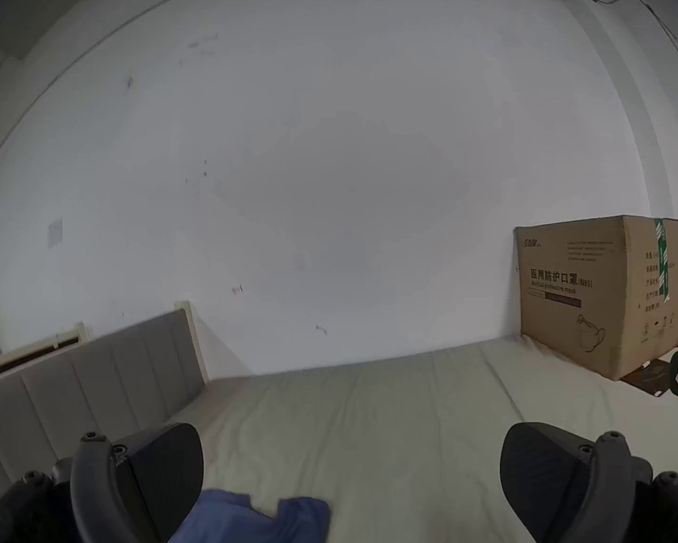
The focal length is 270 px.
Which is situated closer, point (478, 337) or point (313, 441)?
point (313, 441)

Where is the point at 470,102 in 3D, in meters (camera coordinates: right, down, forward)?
(0.594, -0.804, 1.006)

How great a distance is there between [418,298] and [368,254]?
0.271 metres

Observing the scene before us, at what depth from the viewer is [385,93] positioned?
102.6 cm

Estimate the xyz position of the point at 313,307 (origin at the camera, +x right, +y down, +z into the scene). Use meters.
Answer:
(-0.106, 0.144, 1.082)

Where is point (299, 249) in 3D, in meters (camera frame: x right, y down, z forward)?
(-0.159, -0.090, 1.075)

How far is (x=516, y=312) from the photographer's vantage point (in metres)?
1.053

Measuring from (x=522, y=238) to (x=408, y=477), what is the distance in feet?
3.462

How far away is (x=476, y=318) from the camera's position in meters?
1.062

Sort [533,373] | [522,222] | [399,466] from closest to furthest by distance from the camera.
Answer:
[399,466] < [533,373] < [522,222]

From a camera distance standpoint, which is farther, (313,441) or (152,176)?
(152,176)

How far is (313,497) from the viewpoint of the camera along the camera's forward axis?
0.384 m

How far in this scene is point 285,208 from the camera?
107.0 centimetres

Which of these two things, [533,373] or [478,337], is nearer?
[533,373]

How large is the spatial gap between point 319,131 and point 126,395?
1186mm

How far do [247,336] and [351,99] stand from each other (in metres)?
1.123

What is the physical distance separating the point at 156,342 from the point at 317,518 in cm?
80.1

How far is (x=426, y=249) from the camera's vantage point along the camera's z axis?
41.67 inches

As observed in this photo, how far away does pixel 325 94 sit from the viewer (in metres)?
1.037

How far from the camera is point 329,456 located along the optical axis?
19.94 inches

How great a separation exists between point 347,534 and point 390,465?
18.9 centimetres

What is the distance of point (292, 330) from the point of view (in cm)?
108.9

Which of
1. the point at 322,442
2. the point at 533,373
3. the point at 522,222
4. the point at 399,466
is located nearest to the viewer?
the point at 399,466
